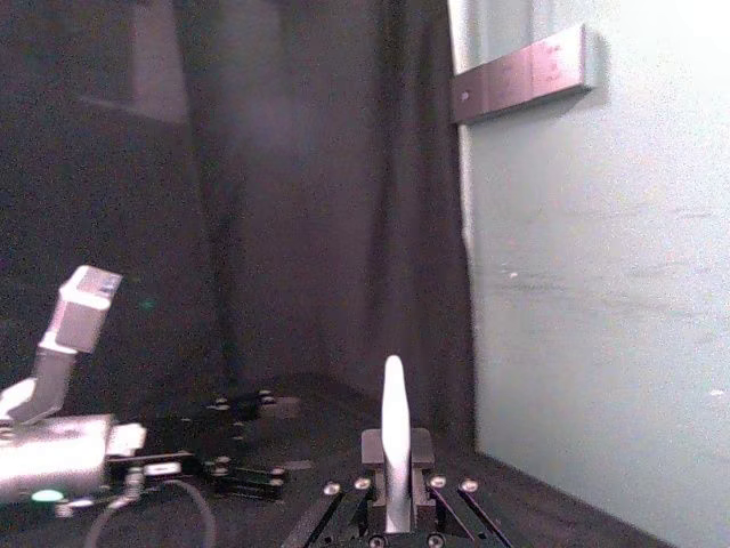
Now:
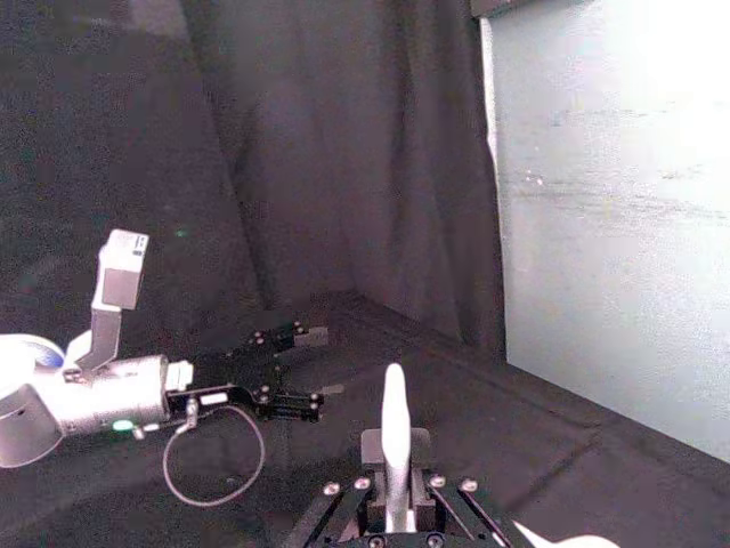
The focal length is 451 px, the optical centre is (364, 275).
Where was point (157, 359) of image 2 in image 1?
[105, 418]
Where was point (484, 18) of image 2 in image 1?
[463, 125]
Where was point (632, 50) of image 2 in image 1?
[596, 160]
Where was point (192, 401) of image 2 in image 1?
[137, 469]
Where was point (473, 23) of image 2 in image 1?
[454, 128]
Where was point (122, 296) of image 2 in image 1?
[80, 336]
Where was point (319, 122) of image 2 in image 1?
[304, 201]
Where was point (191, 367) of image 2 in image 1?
[141, 430]
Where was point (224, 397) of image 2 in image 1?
[175, 468]
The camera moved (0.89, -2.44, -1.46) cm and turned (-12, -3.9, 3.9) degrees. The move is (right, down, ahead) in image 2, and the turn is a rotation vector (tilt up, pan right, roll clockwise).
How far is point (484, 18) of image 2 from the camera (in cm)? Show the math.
In image 1: (463, 125)
Lens distortion: small
With the camera's turn undone = (463, 125) rotated by (12, 3.9, -3.9) degrees = (493, -2)
Disparity in y = -2 − 18 = -20 px
Pixels from centre = -2 − 275 = -277 px
Depth = (focal length × move down − pixels from centre × move ahead) ÷ disparity = (451 × (-2.44) − (-277) × (-1.46)) ÷ (-20) = (-1100.44 − 404.42) ÷ (-20) = -1504.86 ÷ (-20) = 75.2 cm
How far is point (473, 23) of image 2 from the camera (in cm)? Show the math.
In image 1: (454, 128)
Lens distortion: small
With the camera's turn undone = (454, 128) rotated by (12, 3.9, -3.9) degrees = (482, 3)
Disparity in y = 3 − 23 = -20 px
Pixels from centre = 3 − 275 = -272 px
Depth = (focal length × move down − pixels from centre × move ahead) ÷ disparity = (451 × (-2.44) − (-272) × (-1.46)) ÷ (-20) = (-1100.44 − 397.12) ÷ (-20) = -1497.56 ÷ (-20) = 74.9 cm
